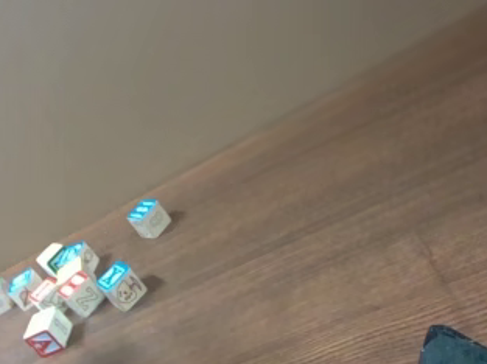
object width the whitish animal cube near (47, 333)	4.0 cm.
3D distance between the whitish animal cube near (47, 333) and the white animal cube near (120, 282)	8.4 cm.
